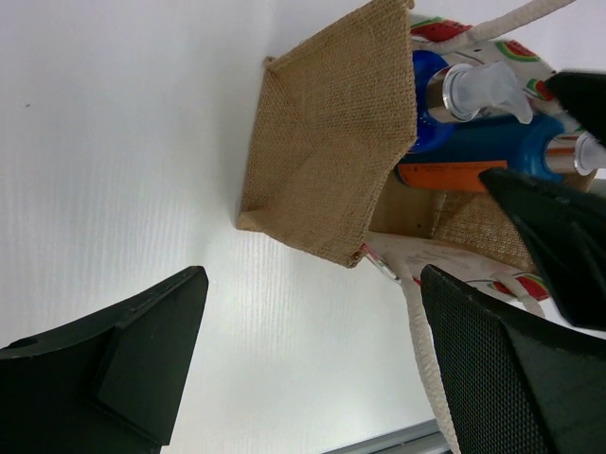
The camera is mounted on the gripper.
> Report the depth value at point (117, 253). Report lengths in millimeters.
262mm
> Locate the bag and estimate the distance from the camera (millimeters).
(327, 142), 241mm
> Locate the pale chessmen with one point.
pale chessmen not visible
